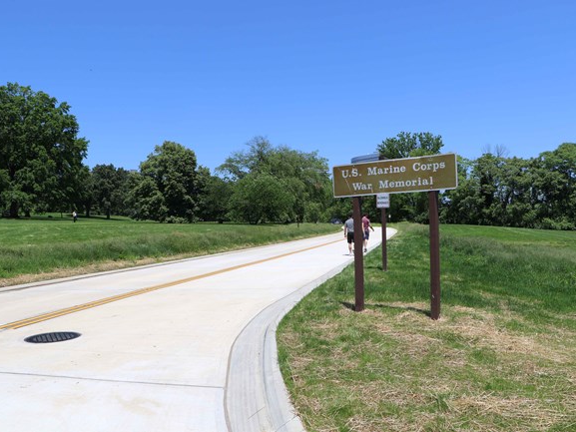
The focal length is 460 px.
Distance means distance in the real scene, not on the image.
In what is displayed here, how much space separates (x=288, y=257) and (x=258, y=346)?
1455cm

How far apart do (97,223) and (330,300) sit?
4728cm

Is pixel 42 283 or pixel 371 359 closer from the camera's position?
pixel 371 359

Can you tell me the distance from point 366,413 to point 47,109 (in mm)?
73314

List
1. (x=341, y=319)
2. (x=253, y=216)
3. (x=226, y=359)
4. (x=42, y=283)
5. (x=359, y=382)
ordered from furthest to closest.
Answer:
(x=253, y=216)
(x=42, y=283)
(x=341, y=319)
(x=226, y=359)
(x=359, y=382)

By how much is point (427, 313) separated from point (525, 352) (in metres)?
2.23

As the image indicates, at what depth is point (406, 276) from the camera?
11.9 meters

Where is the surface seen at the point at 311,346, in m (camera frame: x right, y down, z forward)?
(0.31, 1.66, 5.88)

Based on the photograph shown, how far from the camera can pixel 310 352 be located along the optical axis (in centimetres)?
563

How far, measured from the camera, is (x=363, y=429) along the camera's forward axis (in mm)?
3572

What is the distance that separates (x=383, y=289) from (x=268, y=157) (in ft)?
208

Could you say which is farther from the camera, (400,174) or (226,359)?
(400,174)

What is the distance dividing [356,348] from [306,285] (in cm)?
580

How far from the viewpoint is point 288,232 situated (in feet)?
128

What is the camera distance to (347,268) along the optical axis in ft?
48.1

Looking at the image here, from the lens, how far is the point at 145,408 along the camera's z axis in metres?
4.29

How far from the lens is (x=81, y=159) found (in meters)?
70.2

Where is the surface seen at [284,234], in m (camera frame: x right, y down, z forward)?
(-0.31, 1.52, 37.24)

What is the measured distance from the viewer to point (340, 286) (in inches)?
417

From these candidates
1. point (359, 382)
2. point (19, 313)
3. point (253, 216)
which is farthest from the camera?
point (253, 216)

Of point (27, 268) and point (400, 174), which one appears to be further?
point (27, 268)

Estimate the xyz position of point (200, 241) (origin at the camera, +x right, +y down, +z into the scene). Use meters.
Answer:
(-4.80, 1.42, 25.53)

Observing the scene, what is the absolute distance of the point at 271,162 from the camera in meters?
68.1
